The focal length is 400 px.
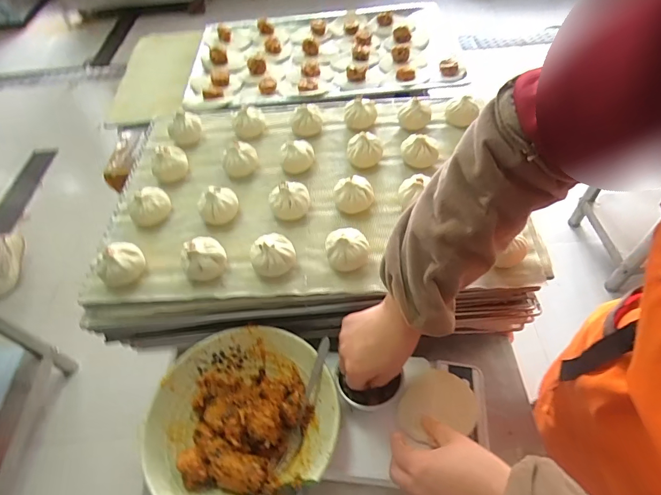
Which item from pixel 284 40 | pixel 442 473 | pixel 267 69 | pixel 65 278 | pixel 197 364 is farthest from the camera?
pixel 65 278

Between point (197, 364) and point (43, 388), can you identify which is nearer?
point (197, 364)

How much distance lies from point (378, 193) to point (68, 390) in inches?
48.71

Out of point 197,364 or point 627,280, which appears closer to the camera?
point 197,364

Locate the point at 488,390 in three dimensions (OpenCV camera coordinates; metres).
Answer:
(0.218, 0.196, 0.539)

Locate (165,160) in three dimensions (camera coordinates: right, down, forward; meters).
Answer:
(-0.244, -0.130, 0.603)

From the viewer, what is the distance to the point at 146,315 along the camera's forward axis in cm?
51.2

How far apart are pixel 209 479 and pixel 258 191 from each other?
0.39 metres

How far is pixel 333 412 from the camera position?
46.0 centimetres

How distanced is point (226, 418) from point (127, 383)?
111.3 cm

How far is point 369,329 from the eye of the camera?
43.9 cm

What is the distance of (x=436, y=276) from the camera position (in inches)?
15.06

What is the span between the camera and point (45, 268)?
1.51 metres

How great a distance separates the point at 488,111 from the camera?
1.128ft

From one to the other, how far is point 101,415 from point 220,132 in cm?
108.9

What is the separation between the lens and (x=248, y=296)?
0.51 meters

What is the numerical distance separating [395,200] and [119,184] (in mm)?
605

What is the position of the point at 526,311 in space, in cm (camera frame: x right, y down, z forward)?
(28.3, 9.2, 56.3)

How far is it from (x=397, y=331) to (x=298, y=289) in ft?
0.45

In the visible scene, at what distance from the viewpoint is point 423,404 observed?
1.634 ft

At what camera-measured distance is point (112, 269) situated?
503mm

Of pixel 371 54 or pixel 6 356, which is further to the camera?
pixel 6 356

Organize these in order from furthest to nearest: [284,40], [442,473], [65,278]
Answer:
1. [65,278]
2. [284,40]
3. [442,473]
